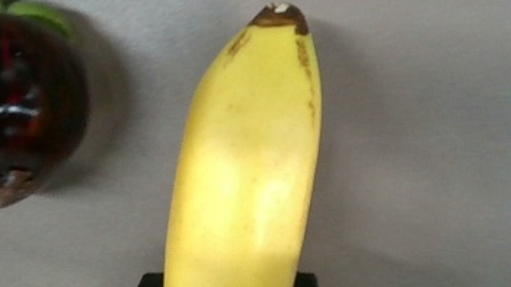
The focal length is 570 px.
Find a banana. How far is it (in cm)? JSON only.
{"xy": [246, 168], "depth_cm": 13.1}
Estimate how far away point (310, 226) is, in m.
0.191
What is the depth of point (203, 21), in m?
0.186
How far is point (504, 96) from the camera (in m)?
0.184
